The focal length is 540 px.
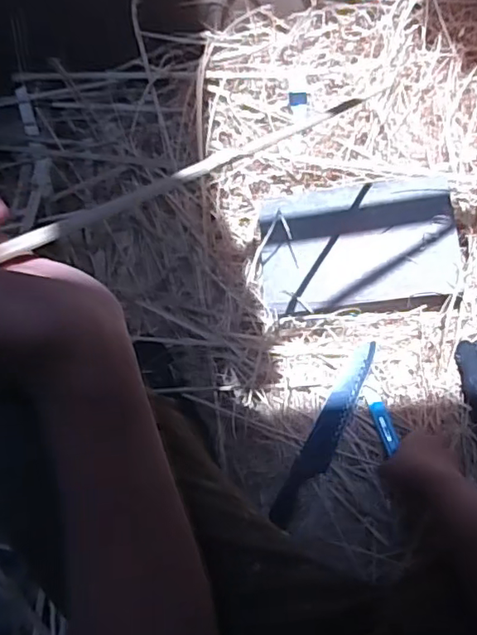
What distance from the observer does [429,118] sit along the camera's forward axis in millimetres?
887

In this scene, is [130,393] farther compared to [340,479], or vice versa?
[340,479]

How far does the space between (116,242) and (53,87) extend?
0.966 feet

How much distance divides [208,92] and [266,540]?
2.420ft

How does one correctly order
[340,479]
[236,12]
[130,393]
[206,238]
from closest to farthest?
1. [130,393]
2. [340,479]
3. [206,238]
4. [236,12]

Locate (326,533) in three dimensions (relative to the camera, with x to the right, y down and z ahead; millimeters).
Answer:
(117, 291, 680)

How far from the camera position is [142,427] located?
0.969 ft

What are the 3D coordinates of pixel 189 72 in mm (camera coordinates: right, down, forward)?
(-70, -381, 978)

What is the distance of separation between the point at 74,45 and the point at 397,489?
88.6 cm

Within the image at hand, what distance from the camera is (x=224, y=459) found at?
78.7 cm

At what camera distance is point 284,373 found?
771mm

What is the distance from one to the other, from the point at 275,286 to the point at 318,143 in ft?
0.832

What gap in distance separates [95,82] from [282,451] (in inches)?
27.60

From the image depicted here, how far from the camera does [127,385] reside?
0.286 meters

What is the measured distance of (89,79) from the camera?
3.399 ft

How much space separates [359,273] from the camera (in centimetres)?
77.2

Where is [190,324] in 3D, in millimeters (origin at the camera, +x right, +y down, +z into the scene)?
(-67, 18, 836)

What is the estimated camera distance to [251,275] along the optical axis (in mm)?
793

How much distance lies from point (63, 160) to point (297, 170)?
380 millimetres

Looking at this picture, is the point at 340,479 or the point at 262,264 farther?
the point at 262,264

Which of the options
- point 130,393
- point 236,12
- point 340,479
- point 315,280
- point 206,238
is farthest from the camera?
point 236,12

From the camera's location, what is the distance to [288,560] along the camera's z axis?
412 millimetres

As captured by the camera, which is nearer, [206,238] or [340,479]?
[340,479]
